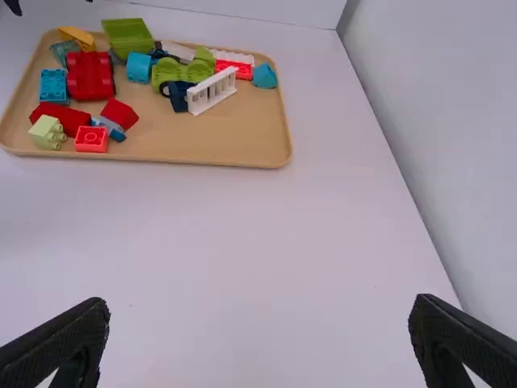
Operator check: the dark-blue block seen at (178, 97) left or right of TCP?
left

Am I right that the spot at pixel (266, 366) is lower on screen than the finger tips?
yes

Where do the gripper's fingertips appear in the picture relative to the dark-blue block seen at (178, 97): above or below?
below

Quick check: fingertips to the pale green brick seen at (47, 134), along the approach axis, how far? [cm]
~29.4 centimeters

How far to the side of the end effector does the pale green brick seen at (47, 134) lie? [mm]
left: 252 millimeters

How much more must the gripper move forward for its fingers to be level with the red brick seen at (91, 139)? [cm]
~31.7 centimeters

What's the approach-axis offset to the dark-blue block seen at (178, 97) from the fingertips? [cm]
~39.6 centimeters

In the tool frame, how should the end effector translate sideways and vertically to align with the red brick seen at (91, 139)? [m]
left: 0.213 meters / down: 0.034 meters

